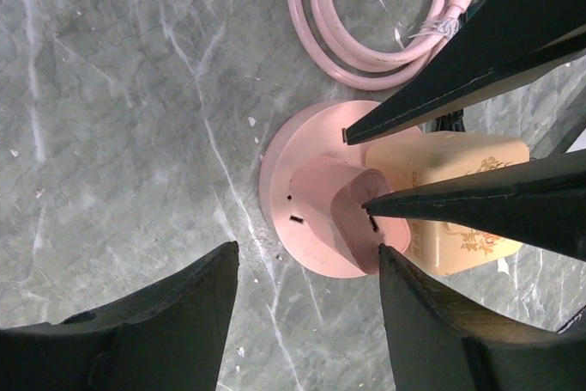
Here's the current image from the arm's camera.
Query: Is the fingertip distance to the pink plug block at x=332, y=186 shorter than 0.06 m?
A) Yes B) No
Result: A)
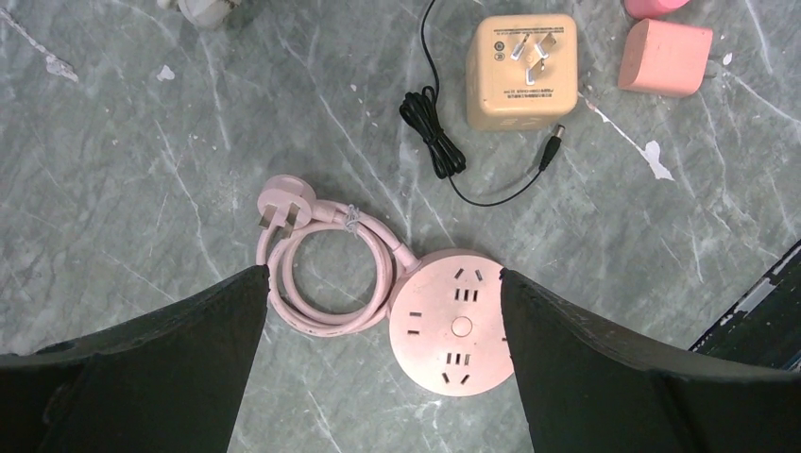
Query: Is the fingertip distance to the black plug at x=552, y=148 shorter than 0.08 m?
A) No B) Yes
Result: A)
